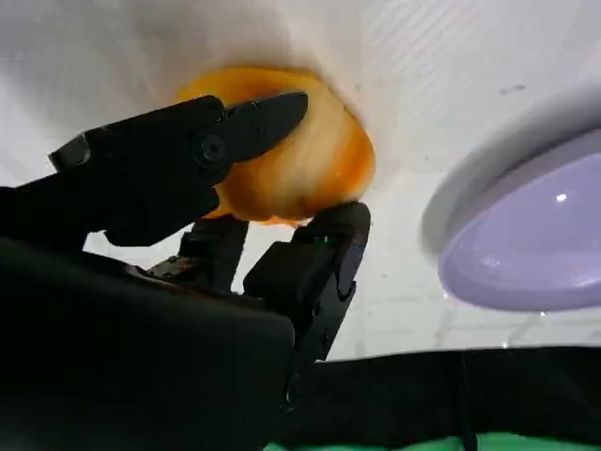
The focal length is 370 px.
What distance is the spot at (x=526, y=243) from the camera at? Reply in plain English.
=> It's roughly 24.5 centimetres from the lens.
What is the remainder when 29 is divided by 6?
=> The remainder is five.
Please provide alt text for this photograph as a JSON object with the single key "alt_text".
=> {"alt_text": "A black robotic gripper at a rounded orange and cream object, with a light purple dish to the right."}
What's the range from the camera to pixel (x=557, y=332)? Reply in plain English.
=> Maybe 40.3 centimetres.
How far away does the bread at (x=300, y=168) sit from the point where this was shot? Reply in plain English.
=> Somewhere near 13.3 centimetres.
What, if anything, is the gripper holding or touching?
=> The gripper is touching a rounded orange and cream item that resembles a bread roll.
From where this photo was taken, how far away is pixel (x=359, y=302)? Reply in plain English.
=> Maybe 33.3 centimetres.
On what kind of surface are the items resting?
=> A whitish, lightly marked surface
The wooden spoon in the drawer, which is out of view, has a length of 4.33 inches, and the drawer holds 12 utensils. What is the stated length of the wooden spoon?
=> The stated length of the wooden spoon is 4.33 inches.
